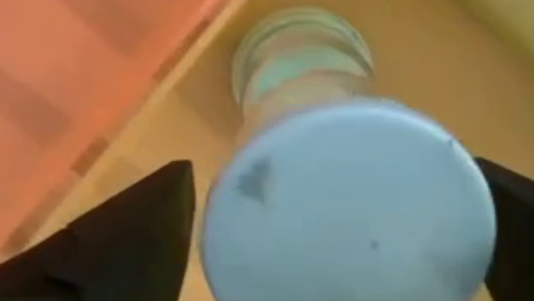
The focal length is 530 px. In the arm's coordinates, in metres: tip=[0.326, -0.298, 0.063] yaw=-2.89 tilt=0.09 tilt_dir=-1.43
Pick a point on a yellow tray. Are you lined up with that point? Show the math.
Yellow tray: pixel (507, 56)
Where the gripper would land: (337, 177)
Offset right in the image ≈ 0.064 m
Offset up in the image ≈ 0.011 m
Image right, in the arm's axes = (cos(yaw), sin(yaw)) = (cos(-2.89), sin(-2.89)) = (-0.969, -0.249)
Image up, in the arm's axes = (-sin(yaw), cos(yaw)) = (0.249, -0.969)
Move = offset right × image right + offset up × image up = 0.064 × (-0.969, -0.249) + 0.011 × (0.249, -0.969) = (-0.059, -0.027) m
Target = tip + move = (0.326, -0.298) + (-0.059, -0.027) = (0.267, -0.325) m
Distance to move = √((-0.059)² + (-0.027)²) = 0.065 m
Lined up (within 0.02 m)? 0.065 ≥ 0.02, so no
